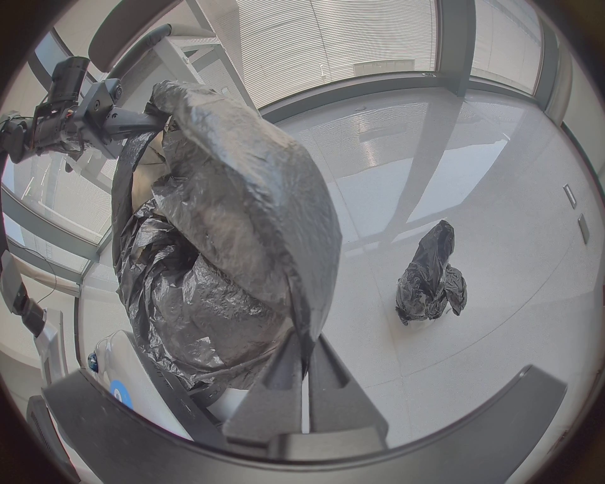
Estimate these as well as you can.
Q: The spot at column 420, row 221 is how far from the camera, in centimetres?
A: Around 31.2cm.
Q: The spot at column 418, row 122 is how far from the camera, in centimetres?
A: Around 40.8cm.
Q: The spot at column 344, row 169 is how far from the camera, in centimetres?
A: Around 41.9cm.
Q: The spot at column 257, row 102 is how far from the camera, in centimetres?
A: Around 57.0cm.
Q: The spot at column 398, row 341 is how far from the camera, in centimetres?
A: Around 24.8cm.
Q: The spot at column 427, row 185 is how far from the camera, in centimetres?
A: Around 33.2cm.
